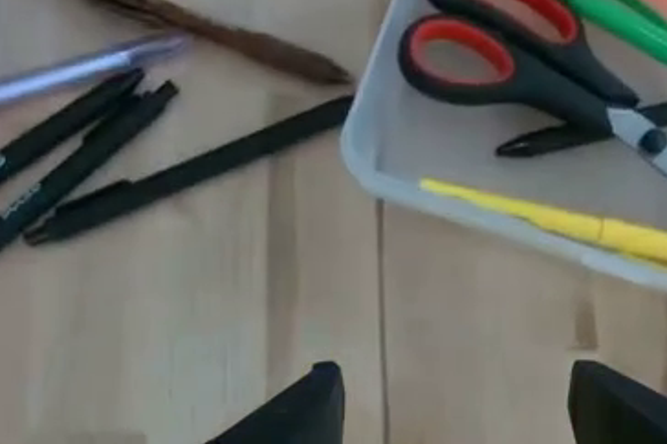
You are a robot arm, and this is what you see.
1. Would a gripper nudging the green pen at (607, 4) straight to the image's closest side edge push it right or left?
Right.
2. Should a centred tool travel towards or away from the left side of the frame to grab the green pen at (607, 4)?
Away from.
